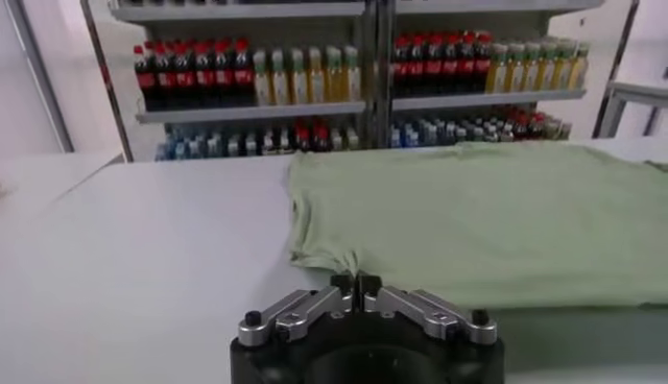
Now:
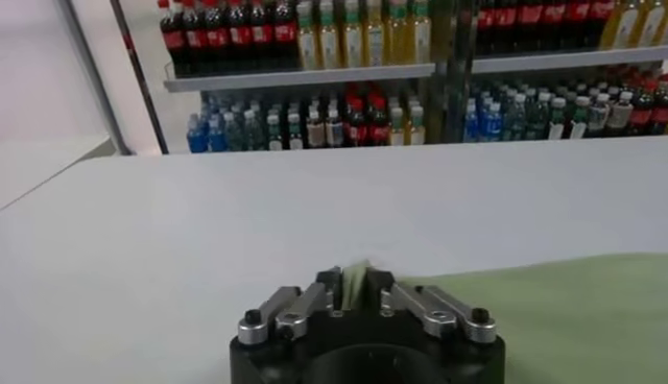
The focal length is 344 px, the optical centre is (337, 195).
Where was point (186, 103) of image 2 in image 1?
[152, 134]
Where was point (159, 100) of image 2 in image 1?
[130, 131]
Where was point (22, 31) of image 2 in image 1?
out of view
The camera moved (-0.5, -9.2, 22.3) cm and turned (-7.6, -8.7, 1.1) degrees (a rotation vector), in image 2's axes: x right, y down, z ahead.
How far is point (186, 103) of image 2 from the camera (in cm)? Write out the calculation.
Same point in image 1: (152, 134)
Lens distortion: small
With the camera's turn undone = (152, 134) rotated by (7.6, 8.7, -1.1) degrees = (209, 94)
Shift in x = 209 - 186 = 23 px
Pixels from centre = 209 - 337 = -128 px
Depth = (focal length · move right - pixels from centre · move ahead) / shift = (344 · (-0.5) - (-128) · 22.3) / 23 = (-172 - (-2854.4)) / 23 = 2682.4 / 23 = 116.6 cm
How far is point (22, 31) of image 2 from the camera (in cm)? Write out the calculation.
Same point in image 1: out of view, so can't triangulate
Depth by eye ≈ 151.2 cm
